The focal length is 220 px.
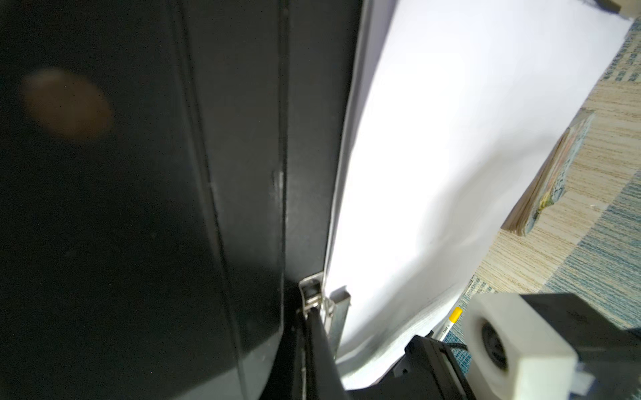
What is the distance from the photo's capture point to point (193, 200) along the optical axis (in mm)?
47

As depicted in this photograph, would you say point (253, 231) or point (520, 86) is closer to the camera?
point (253, 231)

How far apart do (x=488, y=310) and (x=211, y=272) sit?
4.94 inches

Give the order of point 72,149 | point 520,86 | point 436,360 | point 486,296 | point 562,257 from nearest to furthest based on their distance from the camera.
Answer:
point 72,149 < point 520,86 < point 486,296 < point 436,360 < point 562,257

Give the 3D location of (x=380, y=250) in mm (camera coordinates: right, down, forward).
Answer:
(30, 23, 97)

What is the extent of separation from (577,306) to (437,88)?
11.7 cm

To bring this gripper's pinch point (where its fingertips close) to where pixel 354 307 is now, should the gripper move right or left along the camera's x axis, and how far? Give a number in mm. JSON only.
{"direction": "right", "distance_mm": 22}

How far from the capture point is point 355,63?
0.05 meters

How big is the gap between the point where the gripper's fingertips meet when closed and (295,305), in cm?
1.3

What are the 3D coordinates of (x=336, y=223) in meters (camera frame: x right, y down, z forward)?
(0.008, 0.009, 0.074)

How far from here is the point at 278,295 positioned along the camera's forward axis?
3.08 inches

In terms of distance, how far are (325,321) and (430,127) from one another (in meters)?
0.08

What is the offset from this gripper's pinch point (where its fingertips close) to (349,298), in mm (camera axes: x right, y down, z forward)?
(18, -6, 9)

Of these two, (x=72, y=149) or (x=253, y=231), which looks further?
(x=253, y=231)

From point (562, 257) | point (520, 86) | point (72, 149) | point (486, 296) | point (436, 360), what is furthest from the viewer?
point (562, 257)

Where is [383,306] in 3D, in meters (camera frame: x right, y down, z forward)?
(0.044, 0.064, 0.137)

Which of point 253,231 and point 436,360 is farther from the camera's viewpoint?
point 436,360

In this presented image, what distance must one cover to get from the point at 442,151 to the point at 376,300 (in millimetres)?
85

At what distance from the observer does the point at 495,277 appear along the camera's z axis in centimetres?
54.7

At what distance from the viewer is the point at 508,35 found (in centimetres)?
6.7

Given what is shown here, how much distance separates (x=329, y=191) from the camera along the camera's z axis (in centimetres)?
6.9

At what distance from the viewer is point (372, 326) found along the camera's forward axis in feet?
0.47

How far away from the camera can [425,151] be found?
0.07 m

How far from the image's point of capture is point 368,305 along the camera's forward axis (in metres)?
0.12

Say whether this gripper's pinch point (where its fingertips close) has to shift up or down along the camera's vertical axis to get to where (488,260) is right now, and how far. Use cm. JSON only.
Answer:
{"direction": "down", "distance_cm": 10.1}

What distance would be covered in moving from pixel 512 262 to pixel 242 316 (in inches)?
26.35

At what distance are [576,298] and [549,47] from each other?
0.10 metres
